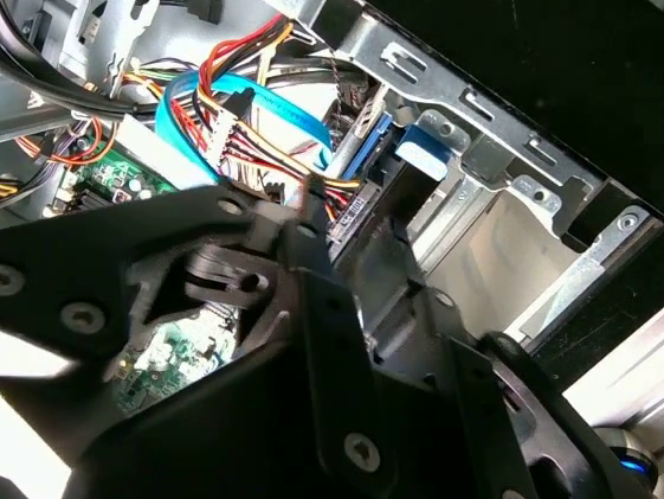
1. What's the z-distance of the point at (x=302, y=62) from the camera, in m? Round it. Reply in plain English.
In this image, the depth of the point at (x=302, y=62) is roughly 0.22 metres.
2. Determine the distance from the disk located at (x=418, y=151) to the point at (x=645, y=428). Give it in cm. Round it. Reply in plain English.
The straight-line distance between the disk located at (x=418, y=151) and the point at (x=645, y=428) is 36 centimetres.
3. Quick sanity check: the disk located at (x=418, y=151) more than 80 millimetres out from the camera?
Yes
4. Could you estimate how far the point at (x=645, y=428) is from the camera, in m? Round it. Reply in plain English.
Measured from the camera, the point at (x=645, y=428) is 0.37 metres away.
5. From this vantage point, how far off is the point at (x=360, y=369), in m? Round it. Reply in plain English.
The point at (x=360, y=369) is at a depth of 0.08 metres.
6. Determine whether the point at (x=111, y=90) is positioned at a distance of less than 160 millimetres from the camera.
No
